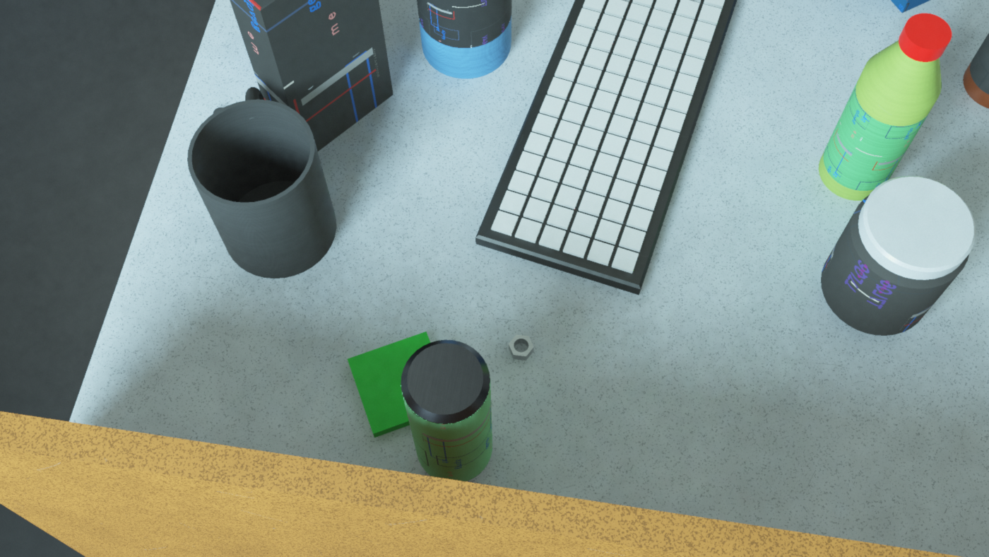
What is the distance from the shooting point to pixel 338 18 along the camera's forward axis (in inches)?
30.19

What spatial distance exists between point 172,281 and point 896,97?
1.764 ft

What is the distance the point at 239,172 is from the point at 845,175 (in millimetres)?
460

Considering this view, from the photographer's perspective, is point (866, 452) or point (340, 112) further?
point (340, 112)

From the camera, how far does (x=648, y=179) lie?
2.729 ft

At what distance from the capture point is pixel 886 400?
2.519ft

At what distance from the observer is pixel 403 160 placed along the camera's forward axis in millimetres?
862

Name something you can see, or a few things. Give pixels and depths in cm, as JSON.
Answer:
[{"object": "mug", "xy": [259, 169], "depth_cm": 82.9}, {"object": "nut", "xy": [522, 341], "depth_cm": 78.6}]

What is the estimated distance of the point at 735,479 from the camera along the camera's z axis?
0.743m

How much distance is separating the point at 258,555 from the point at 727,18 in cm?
56.8

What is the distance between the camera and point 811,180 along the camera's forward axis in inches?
33.47

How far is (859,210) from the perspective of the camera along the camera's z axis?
739 millimetres

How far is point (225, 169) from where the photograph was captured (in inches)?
31.54

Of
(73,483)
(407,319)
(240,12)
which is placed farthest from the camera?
(407,319)

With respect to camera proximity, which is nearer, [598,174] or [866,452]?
[866,452]

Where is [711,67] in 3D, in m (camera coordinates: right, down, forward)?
(0.177, -0.173, 0.883)

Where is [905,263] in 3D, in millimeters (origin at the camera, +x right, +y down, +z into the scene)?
(267, -10, 700)

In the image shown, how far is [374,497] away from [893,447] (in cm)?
39.3
